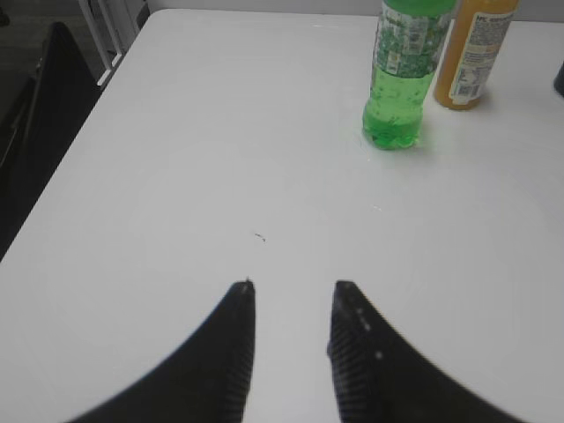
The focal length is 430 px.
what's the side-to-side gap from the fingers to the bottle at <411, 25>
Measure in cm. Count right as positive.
9.9

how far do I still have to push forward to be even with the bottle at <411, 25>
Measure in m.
0.280

